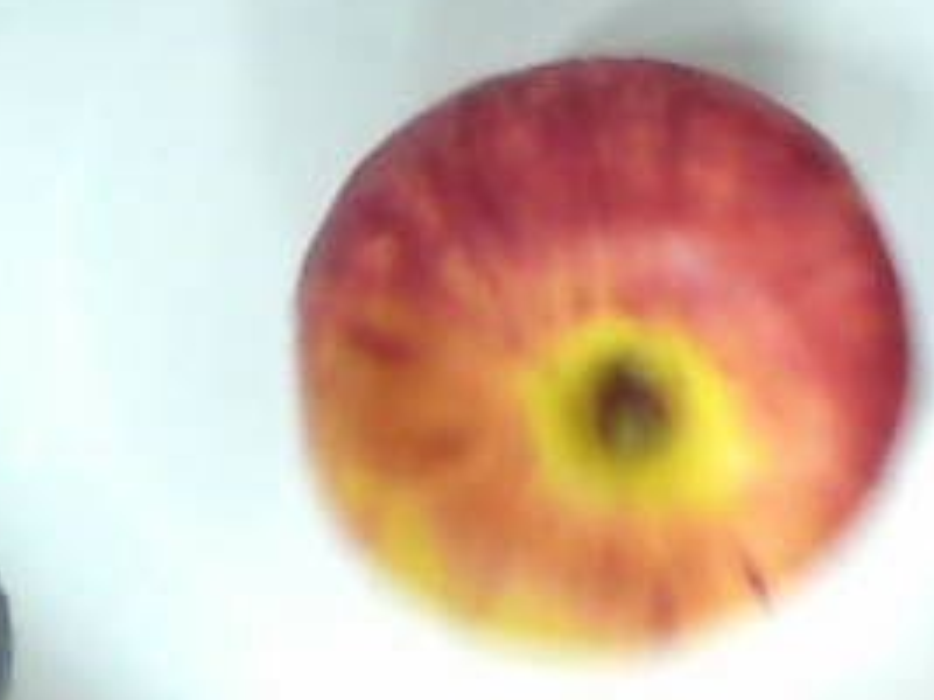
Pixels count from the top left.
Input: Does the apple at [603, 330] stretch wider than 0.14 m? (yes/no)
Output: no
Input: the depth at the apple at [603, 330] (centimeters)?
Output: Roughly 15.5 cm from the viewpoint.
